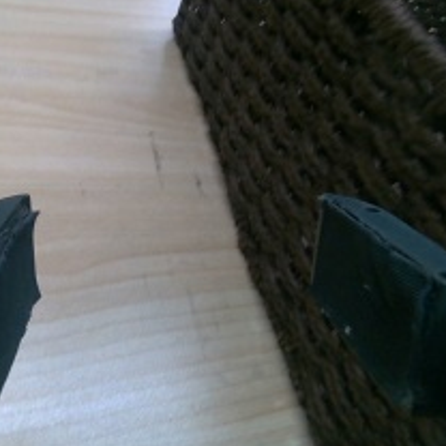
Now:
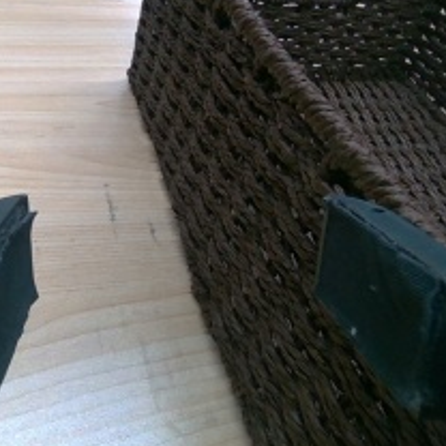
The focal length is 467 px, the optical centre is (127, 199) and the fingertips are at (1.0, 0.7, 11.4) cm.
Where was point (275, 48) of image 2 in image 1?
out of view
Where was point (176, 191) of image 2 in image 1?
[227, 144]
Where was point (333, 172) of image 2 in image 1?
[440, 118]
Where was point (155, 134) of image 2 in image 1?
[204, 85]
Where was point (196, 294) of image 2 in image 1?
[243, 249]
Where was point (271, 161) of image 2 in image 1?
[354, 109]
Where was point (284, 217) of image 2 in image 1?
[366, 167]
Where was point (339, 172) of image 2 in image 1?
out of view
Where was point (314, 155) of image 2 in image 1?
[414, 101]
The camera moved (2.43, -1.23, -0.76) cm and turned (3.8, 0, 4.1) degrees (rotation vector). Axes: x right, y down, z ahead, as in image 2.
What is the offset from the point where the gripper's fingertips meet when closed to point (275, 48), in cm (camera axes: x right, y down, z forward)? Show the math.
In image 1: out of view, so can't triangulate
Depth ≈ 16.7 cm
Right of the camera = (x − centre x) × depth / focal length = (275 − 127) × 16.7 / 467 = 5.3 cm
Down from the camera = (y − centre y) × depth / focal length = (48 − 199) × 16.7 / 467 = -5.4 cm
Offset = (right, down, depth) − fingertips = (5.3, -5.4, 16.7) − (1.0, 0.7, 11.4) = (4.3, -6.1, 5.3) cm
Between the fingers? no
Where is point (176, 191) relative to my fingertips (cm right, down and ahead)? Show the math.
In image 1: (227, 144)
Lens distortion: small
Corrected for the turn = (227, 144) rotated by (-3.8, 0, -4.1) degrees = (223, 168)
Shift in x = 223 − 176 = 47 px
Pixels from centre = 223 − 127 = 96 px
Depth = (focal length × move right − pixels from centre × move ahead) / shift = (467 × 2.43 − 96 × (-0.76)) / 47 = (1134.81 − (-72.96)) / 47 = 1207.77 / 47 = 25.7 cm
Right of the camera = (x − centre x) × depth / focal length = (176 − 127) × 25.7 / 467 = 2.7 cm
Down from the camera = (y − centre y) × depth / focal length = (191 − 199) × 25.7 / 467 = -0.4 cm
Offset = (right, down, depth) − fingertips = (2.7, -0.4, 25.7) − (1.0, 0.7, 11.4) = (1.7, -1.1, 14.3) cm
Between the fingers? no
